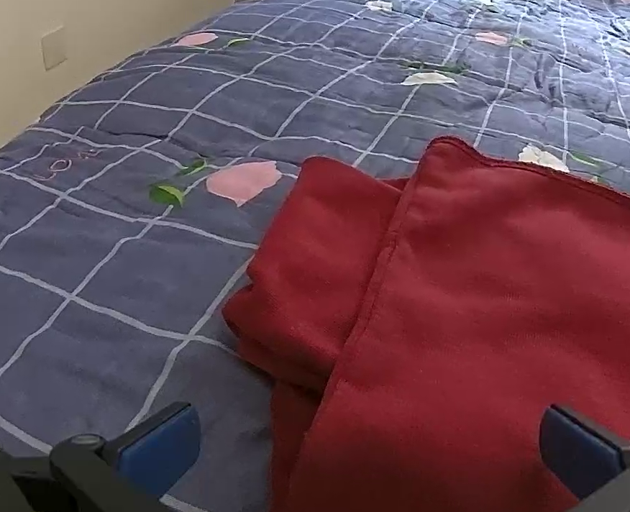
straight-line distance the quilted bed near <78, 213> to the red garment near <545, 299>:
253 millimetres
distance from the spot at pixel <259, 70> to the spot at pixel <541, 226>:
286 millimetres
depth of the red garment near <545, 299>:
221 millimetres
